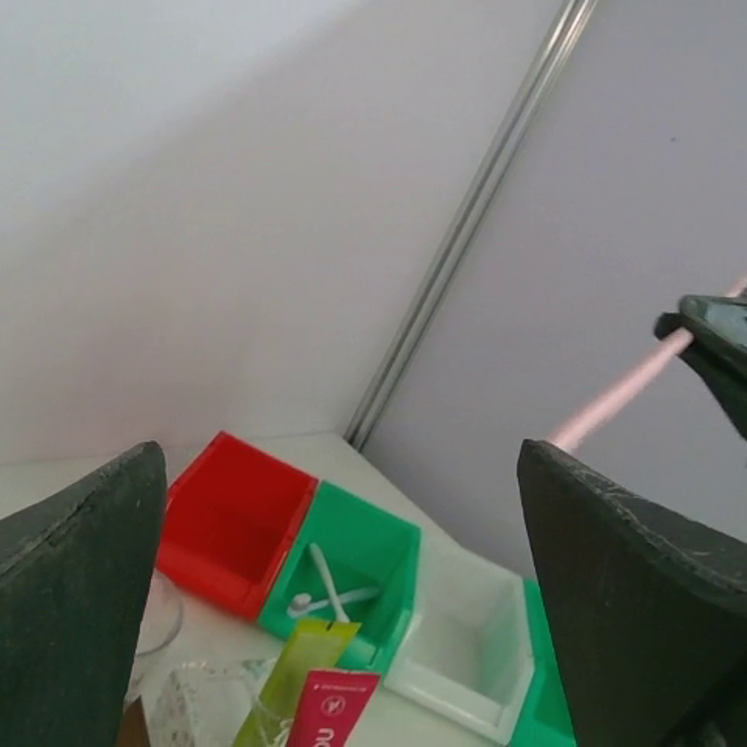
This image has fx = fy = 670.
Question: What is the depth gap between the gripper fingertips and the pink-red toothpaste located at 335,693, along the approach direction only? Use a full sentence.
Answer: Projected onto the approach axis, the distance from the fingertips to the pink-red toothpaste located at 335,693 comes to 0.9 inches.

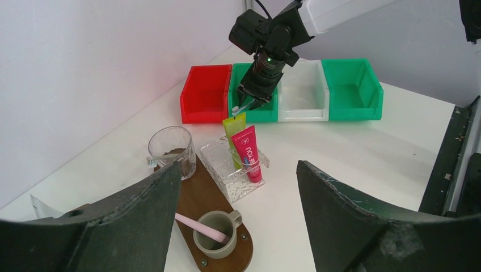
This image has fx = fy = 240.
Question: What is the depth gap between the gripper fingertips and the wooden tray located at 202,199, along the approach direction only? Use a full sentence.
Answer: Projected onto the approach axis, the distance from the fingertips to the wooden tray located at 202,199 comes to 5.0 inches.

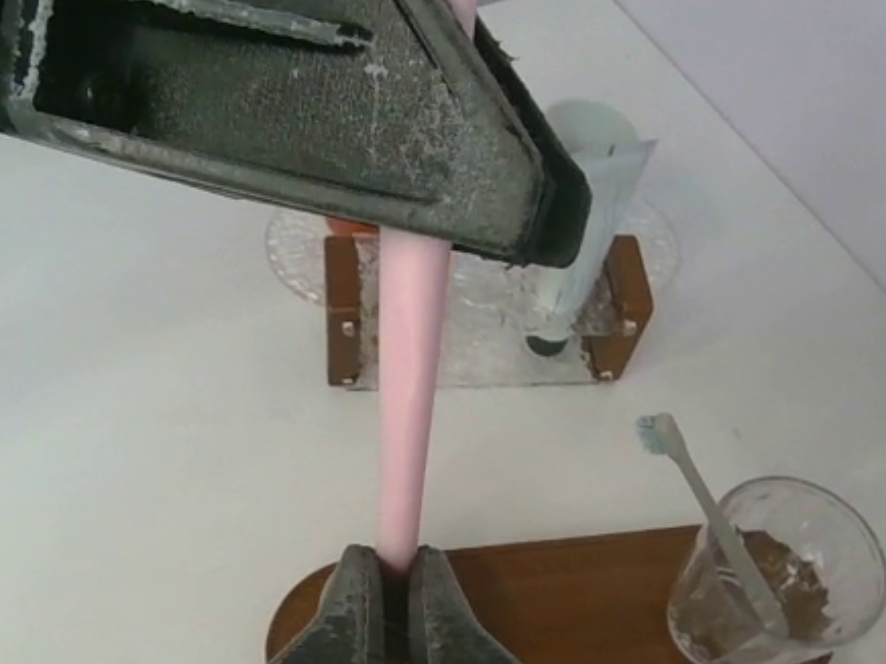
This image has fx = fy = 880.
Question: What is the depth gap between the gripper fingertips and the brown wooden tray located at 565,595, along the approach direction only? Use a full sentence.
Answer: Projected onto the approach axis, the distance from the fingertips to the brown wooden tray located at 565,595 comes to 6.4 inches.

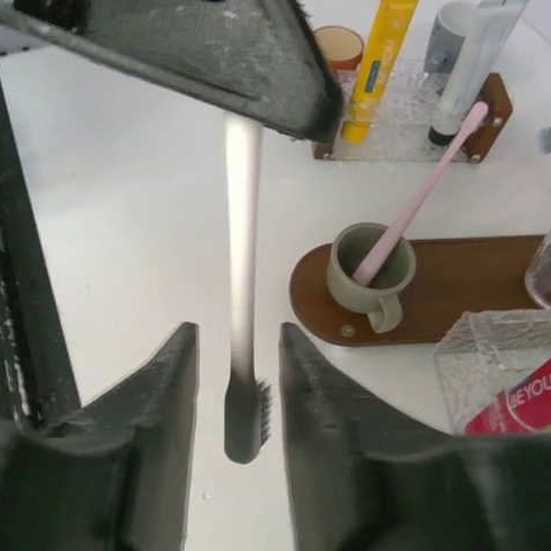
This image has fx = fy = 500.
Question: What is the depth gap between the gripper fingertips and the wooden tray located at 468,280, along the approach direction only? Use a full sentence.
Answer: Projected onto the approach axis, the distance from the fingertips to the wooden tray located at 468,280 comes to 7.6 inches.

